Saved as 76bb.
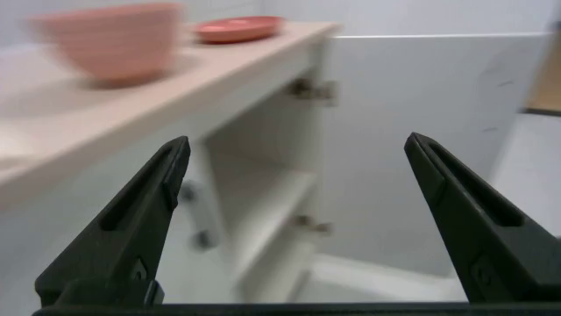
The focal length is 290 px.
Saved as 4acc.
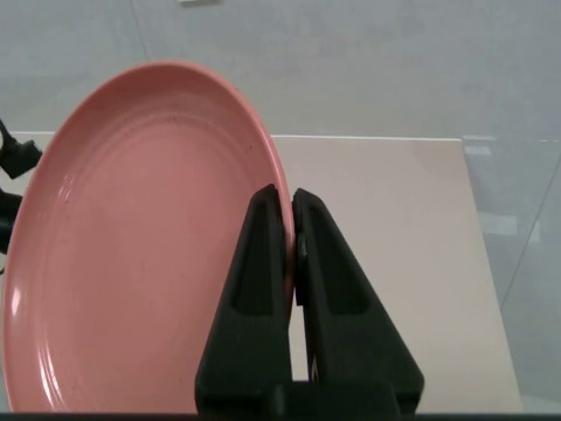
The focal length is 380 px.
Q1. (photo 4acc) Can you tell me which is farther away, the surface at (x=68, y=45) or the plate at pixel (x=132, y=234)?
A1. the surface at (x=68, y=45)

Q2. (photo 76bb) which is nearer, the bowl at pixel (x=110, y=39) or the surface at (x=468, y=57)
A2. the bowl at pixel (x=110, y=39)

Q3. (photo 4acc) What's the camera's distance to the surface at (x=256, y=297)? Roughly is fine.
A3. 8 cm

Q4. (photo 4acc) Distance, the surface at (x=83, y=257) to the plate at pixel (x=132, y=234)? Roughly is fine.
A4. 3 cm

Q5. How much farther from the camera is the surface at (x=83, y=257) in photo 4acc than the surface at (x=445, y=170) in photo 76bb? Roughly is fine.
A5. 7 cm

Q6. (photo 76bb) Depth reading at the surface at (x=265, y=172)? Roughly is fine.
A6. 82 cm

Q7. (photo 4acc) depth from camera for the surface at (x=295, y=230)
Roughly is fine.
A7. 11 cm

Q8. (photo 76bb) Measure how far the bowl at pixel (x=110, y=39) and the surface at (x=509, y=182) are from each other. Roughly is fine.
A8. 160 cm

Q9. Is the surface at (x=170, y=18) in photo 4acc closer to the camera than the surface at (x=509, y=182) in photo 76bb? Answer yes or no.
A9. yes

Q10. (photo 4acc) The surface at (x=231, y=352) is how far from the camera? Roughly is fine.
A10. 7 cm

